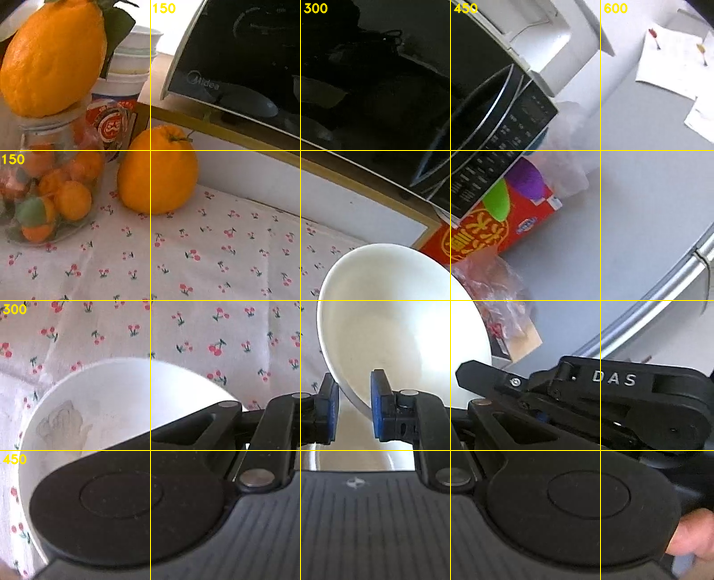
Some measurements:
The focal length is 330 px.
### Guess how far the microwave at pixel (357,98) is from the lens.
About 326 mm

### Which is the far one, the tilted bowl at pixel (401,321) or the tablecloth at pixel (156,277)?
The tablecloth

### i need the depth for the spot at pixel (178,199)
About 307 mm

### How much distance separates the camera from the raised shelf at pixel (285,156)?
About 410 mm

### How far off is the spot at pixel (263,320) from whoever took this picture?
About 322 mm

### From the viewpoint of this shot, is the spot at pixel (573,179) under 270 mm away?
No

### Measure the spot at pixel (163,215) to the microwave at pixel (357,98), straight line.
About 257 mm

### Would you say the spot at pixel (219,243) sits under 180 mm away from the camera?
No

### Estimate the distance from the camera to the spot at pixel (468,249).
About 750 mm

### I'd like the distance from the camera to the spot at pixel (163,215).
About 323 mm

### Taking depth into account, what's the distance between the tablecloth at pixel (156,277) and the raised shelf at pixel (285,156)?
About 240 mm

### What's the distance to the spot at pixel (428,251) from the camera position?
About 745 mm

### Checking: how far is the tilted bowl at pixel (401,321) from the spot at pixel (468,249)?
About 606 mm

